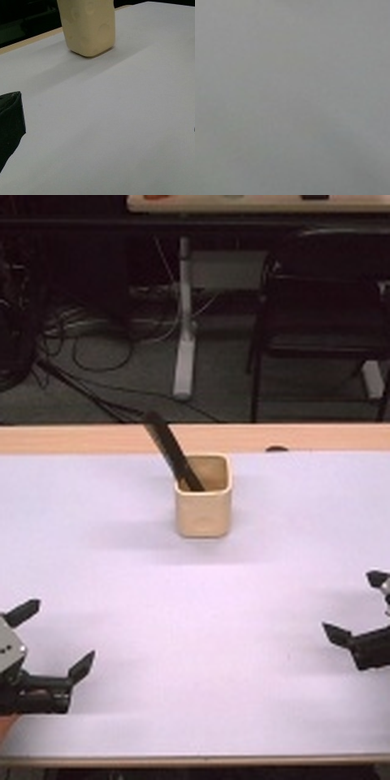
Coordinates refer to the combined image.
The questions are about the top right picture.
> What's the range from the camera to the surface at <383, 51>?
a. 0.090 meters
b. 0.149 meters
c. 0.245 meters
c.
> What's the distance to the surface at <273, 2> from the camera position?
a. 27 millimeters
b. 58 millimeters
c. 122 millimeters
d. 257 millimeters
d.
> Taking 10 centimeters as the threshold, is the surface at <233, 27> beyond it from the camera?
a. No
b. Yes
b.
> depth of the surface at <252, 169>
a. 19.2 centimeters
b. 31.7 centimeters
a.
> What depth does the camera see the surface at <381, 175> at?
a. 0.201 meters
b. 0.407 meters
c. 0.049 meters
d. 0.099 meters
a.
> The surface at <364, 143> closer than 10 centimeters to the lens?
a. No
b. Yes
a.
